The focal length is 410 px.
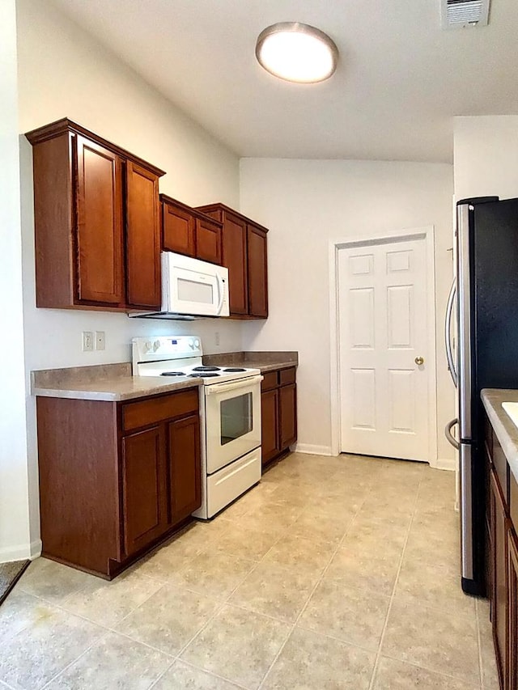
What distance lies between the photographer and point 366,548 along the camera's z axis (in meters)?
2.18

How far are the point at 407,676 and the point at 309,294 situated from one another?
298cm

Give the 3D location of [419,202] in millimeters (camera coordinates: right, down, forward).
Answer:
(1344, -1192, 3441)

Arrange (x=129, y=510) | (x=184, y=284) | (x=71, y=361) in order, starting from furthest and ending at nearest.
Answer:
1. (x=184, y=284)
2. (x=71, y=361)
3. (x=129, y=510)

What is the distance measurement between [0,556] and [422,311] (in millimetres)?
3333

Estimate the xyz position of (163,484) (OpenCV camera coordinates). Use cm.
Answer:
(-50, 74, 218)

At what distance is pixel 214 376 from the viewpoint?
8.61ft

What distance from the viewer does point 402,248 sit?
11.7 ft

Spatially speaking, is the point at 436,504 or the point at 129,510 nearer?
the point at 129,510

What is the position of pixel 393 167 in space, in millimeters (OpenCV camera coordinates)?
(1154, -1518, 3523)

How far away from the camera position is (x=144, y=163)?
2.46 metres

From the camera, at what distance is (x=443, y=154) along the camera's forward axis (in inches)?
124

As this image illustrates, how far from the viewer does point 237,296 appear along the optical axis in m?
3.58

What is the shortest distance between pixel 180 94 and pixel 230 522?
2.95 meters

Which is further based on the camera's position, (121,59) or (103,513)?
(121,59)

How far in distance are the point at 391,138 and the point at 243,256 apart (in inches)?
57.8

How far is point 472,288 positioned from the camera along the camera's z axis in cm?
171

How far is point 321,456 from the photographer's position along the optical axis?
3830mm

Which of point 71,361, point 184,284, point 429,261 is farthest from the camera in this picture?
point 429,261

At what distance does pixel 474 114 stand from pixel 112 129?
222cm

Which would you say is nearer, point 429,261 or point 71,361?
point 71,361

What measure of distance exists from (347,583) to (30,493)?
5.37ft

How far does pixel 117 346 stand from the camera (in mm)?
2648
